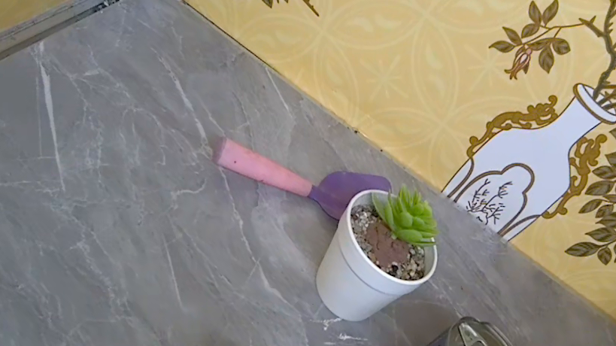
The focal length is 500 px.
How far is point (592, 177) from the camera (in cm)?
64.2
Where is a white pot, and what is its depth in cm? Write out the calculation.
Location: (358, 289)
Edge pixels: (336, 229), (399, 297)
Size in pixels = sqrt((399 - 336)^2 + (297 - 229)^2) = 93 px
Physical size: about 7.6 cm
Distance from the camera = focal length * physical size / size in pixels = 500 * 7.6 / 93 = 40.9 cm
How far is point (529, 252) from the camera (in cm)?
73.3
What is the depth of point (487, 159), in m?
0.661
